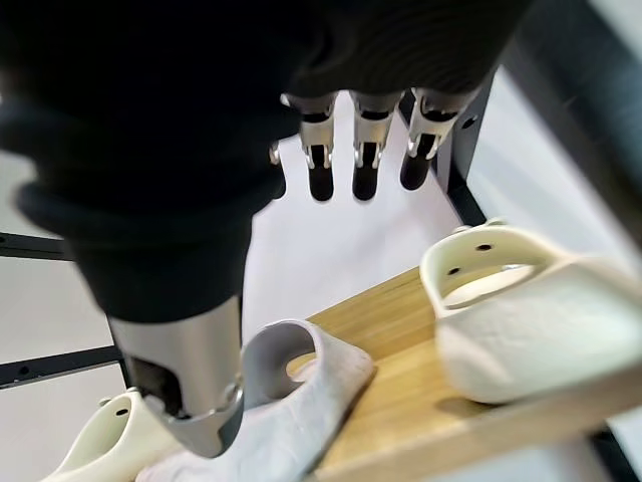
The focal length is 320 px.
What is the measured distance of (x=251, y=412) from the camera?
170 mm

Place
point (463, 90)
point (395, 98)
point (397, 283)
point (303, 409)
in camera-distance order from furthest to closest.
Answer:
point (397, 283)
point (303, 409)
point (395, 98)
point (463, 90)

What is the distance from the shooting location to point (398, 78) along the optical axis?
6.9 cm

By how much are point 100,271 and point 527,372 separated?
13.3cm

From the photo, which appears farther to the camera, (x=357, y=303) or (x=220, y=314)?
(x=357, y=303)

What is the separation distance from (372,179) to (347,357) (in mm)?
119

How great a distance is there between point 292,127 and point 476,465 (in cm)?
13.3

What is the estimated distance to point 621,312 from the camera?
10.5 centimetres

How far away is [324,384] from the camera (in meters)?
0.170

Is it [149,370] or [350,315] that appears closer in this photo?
[149,370]

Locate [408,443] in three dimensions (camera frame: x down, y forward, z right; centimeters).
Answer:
(7.3, 12.3, 4.0)

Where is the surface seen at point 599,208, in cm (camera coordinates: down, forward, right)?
(-4.6, 31.4, 29.3)

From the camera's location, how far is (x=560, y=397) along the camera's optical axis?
0.106 m

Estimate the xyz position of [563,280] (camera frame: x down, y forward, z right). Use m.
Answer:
(0.009, 0.114, 0.093)

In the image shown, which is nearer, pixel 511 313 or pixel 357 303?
pixel 511 313

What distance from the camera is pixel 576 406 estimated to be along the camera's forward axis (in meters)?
0.104

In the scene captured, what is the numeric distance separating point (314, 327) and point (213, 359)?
5.82 inches

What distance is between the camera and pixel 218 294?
61 mm

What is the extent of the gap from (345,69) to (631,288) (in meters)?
0.125

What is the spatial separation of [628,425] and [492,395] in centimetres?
25.5

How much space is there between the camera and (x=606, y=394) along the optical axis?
3.94 inches

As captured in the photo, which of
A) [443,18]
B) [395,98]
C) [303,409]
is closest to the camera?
[443,18]

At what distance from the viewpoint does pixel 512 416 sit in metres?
0.113
